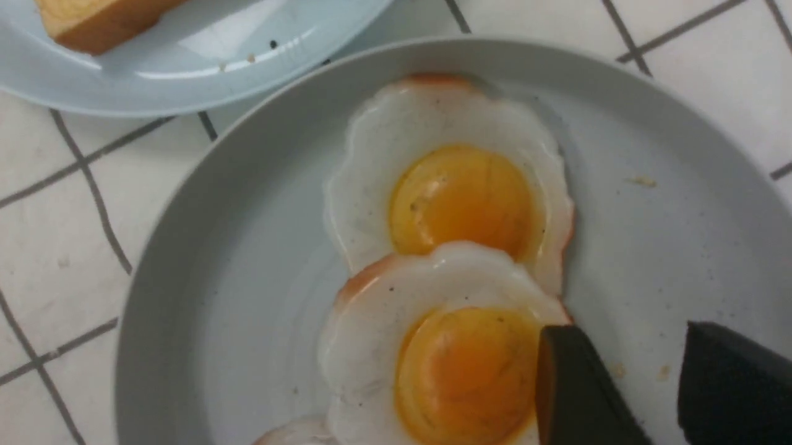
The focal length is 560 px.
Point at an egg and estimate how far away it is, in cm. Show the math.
Position in the image: (447, 177)
Opposite edges: (337, 168), (567, 192)
Span in the image = √((567 − 337)² + (192 − 168)²) = 231 px
Real span ≈ 6.5 cm
Distance = focal length × real span ÷ span in the image = 560 × 6.5 ÷ 231 = 15.8 cm
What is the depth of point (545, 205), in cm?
15.7
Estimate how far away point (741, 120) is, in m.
0.162
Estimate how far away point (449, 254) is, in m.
0.148
